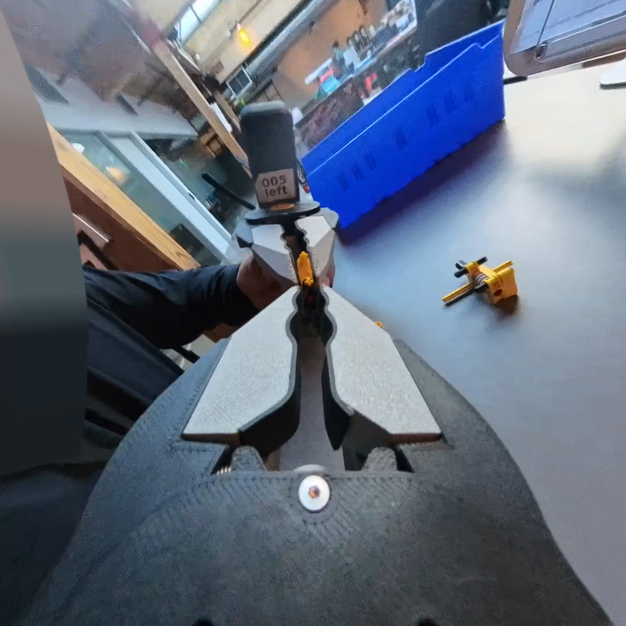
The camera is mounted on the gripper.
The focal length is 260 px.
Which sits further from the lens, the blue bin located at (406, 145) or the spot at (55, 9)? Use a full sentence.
Seen from the camera, of the spot at (55, 9) and the blue bin located at (406, 145) the further one is the spot at (55, 9).
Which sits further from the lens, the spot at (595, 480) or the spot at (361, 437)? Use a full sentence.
Seen from the camera, of the spot at (361, 437) and the spot at (595, 480) the further one is the spot at (595, 480).
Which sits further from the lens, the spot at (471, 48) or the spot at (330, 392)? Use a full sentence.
Seen from the camera, of the spot at (330, 392) and the spot at (471, 48) the further one is the spot at (471, 48).
